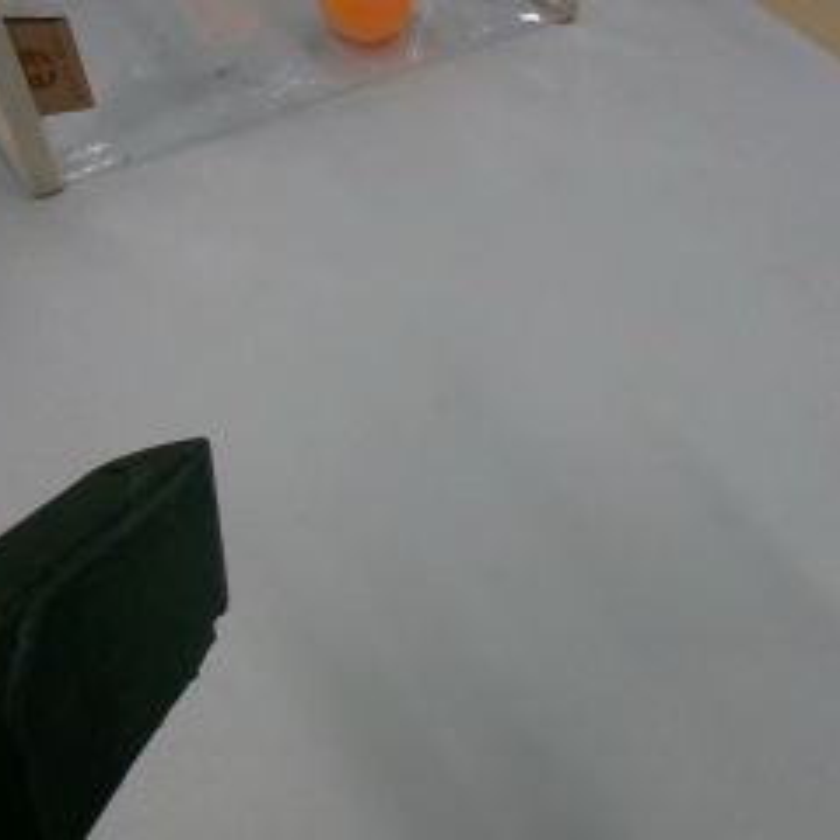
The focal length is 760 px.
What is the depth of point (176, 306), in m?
0.250
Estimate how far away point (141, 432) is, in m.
0.225
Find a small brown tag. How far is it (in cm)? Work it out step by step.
Location: (43, 40)
Endpoints: (25, 71), (78, 53)
Apparent size = sqrt((78 - 25)^2 + (71 - 53)^2) = 56 px
Physical size: about 1.7 cm
Depth = focal length * physical size / apparent size = 760 * 1.7 / 56 = 23.1 cm
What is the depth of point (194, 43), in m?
0.324
